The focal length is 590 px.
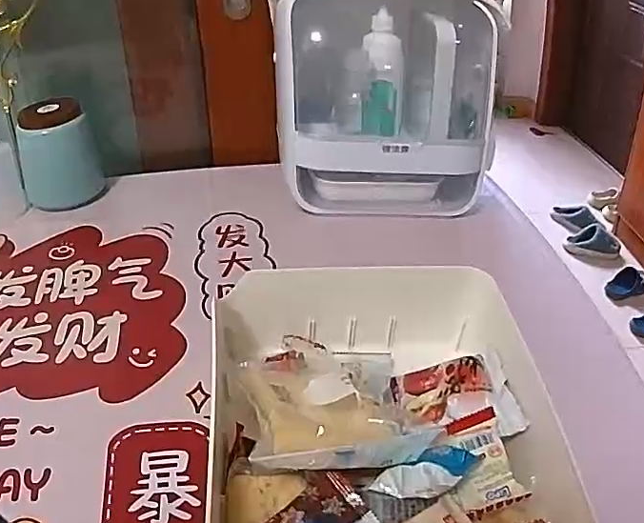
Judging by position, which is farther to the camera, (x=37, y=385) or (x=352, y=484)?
(x=37, y=385)

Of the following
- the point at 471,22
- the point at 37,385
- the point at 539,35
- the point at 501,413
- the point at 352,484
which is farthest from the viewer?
the point at 539,35

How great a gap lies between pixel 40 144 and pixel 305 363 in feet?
1.459

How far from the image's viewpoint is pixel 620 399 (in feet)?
1.642

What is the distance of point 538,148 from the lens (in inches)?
112.25

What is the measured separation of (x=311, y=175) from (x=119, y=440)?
1.269 ft

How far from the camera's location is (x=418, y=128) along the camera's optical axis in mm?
660

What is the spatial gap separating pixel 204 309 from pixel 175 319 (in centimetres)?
3.1

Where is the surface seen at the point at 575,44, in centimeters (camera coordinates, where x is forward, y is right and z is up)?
(291.4, 148.6, 124.3)

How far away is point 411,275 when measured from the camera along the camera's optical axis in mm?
491

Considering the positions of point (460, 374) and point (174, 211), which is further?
point (174, 211)

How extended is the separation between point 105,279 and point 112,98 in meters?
0.330

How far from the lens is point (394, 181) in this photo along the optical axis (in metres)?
0.689

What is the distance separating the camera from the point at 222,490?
0.339 metres

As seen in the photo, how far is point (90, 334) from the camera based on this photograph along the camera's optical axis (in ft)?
1.707

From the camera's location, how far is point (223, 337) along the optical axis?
1.487ft

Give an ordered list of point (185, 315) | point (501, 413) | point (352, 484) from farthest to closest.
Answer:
point (185, 315) > point (501, 413) > point (352, 484)

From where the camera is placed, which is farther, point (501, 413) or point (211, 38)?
point (211, 38)

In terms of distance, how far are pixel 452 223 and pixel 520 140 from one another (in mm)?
2435

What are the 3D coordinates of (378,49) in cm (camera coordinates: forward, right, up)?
(63.6, 7.5, 24.1)

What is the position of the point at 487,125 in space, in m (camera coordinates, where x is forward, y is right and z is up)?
(0.659, 0.200, 0.162)

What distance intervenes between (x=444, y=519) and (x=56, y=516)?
0.272 m

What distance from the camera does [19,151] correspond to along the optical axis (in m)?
0.667
